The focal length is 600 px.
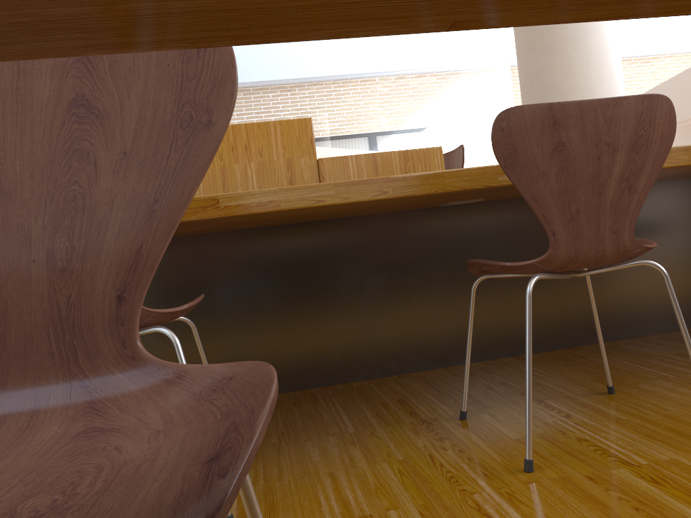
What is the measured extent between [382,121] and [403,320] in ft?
16.9

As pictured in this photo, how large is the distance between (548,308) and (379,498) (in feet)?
4.12

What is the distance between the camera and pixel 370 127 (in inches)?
270

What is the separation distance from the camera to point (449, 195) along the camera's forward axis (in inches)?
56.6

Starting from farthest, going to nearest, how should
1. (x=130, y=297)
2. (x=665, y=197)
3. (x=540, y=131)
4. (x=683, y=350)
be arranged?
(x=665, y=197) → (x=683, y=350) → (x=540, y=131) → (x=130, y=297)

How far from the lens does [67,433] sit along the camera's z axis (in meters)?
0.41

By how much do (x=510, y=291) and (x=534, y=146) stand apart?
105 cm

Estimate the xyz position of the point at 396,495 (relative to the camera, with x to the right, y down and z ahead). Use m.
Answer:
(0.09, 0.44, 1.10)

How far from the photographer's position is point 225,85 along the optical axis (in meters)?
0.51

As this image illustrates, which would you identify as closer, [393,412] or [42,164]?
[42,164]

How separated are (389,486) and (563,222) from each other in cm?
61

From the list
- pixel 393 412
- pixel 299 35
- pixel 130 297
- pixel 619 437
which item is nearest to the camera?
pixel 299 35

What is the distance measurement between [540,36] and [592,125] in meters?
1.57

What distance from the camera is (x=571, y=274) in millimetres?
1273

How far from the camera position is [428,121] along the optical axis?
6.97 metres

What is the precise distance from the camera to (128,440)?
0.37 metres

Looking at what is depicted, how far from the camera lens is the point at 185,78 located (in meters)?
0.50

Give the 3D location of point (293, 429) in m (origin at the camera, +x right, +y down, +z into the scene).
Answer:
(-0.14, 0.45, 1.58)

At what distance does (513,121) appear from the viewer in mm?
1132

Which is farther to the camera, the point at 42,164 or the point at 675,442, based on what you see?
the point at 675,442

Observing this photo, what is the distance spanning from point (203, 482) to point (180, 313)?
914 millimetres

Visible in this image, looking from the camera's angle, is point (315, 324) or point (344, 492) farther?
point (315, 324)

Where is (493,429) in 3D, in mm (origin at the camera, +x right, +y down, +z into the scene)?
(344, 398, 1391)
